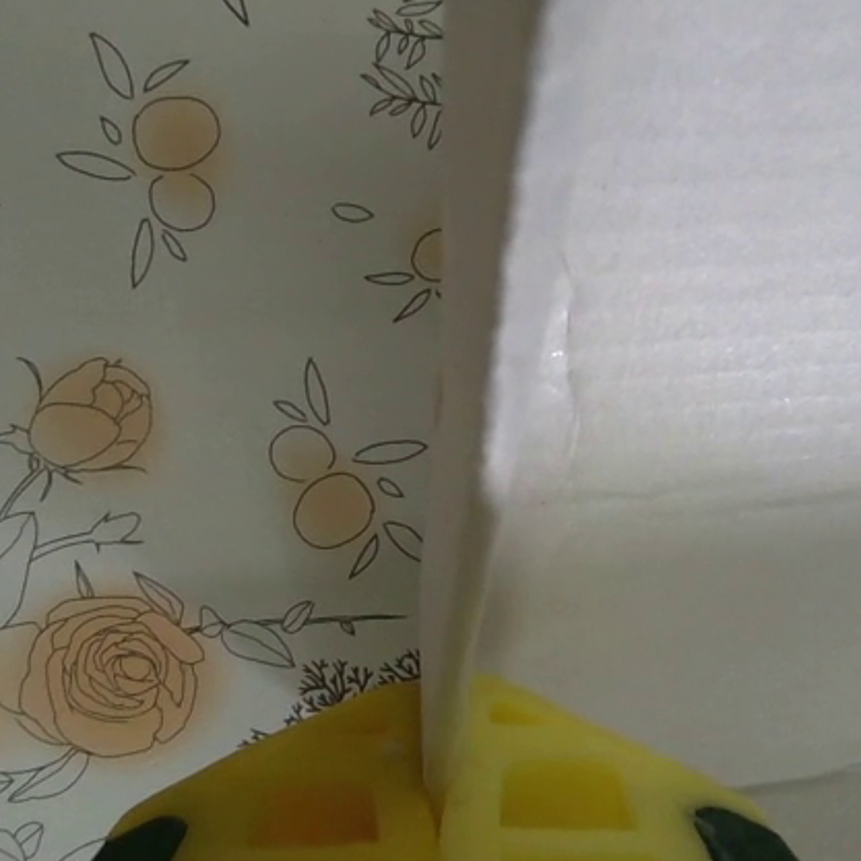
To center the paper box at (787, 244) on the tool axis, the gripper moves 5.0 centimetres to the right and 4.5 centimetres up.
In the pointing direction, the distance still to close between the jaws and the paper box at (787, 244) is 4.6 centimetres.
